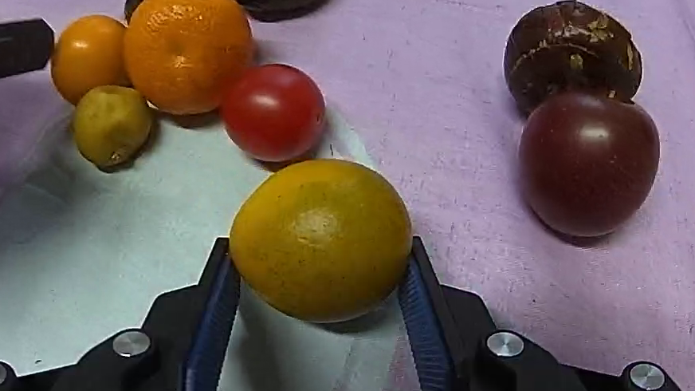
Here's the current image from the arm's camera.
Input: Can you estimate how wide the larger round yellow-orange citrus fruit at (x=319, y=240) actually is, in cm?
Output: About 3.7 cm.
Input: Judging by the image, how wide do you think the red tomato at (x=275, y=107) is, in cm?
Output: That'd be about 3.1 cm.
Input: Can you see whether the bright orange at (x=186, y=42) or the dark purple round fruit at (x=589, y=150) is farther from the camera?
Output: The bright orange is deeper.
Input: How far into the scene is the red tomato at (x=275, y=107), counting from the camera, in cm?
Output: 13.7 cm, roughly.
